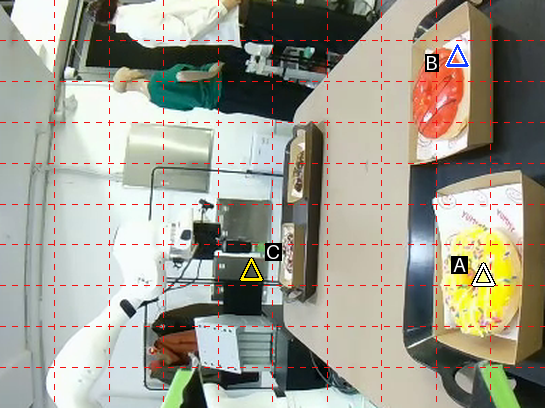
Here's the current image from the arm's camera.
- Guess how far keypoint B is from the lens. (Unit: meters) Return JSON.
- {"value_m": 0.439}
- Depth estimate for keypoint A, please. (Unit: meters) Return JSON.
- {"value_m": 0.366}
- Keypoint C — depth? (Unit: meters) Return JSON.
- {"value_m": 4.807}
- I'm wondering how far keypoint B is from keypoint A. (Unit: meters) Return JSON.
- {"value_m": 0.215}
